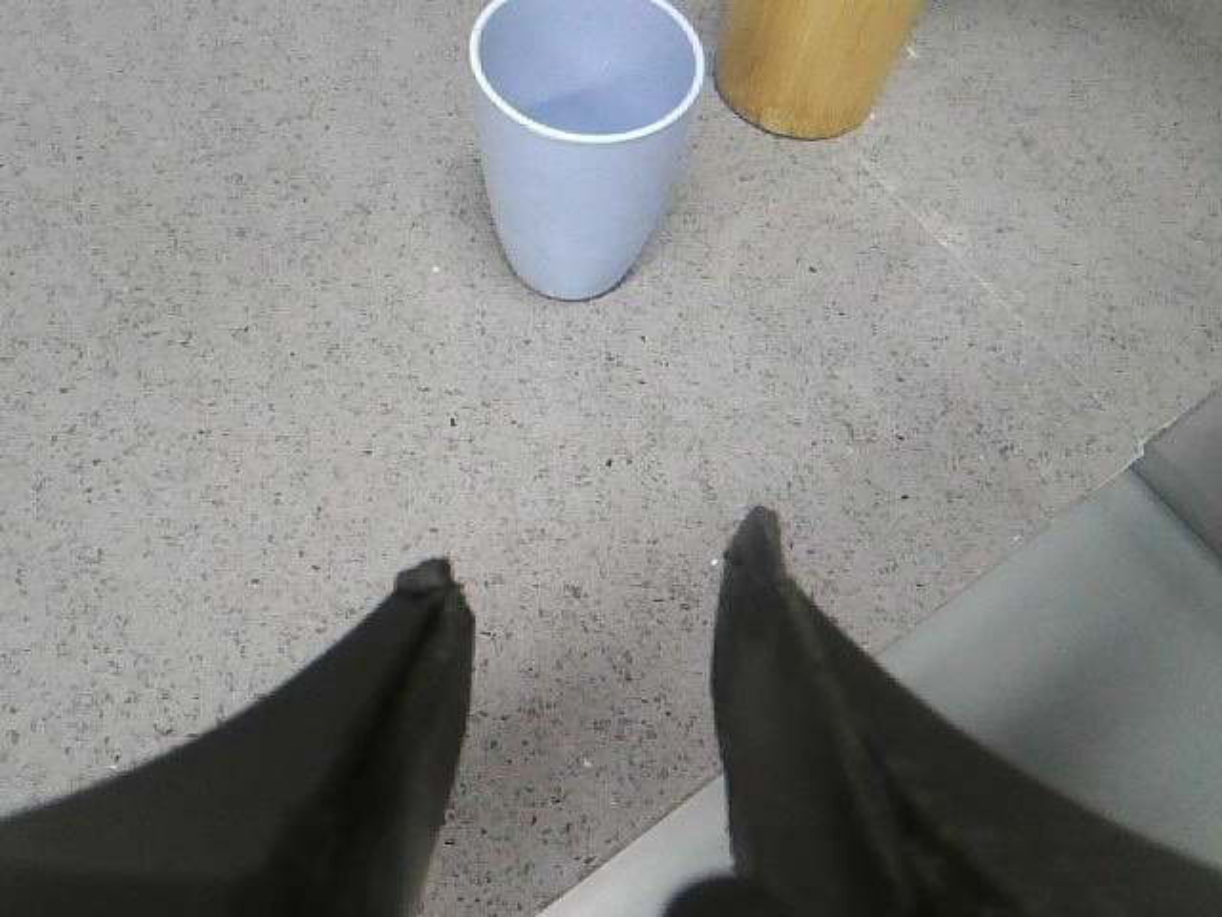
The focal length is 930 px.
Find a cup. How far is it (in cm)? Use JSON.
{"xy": [587, 81], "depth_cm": 36.1}
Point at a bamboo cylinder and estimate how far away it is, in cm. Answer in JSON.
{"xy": [804, 65], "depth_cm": 41.6}
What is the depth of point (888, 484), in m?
0.37
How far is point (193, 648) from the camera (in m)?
0.31
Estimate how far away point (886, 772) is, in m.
0.07
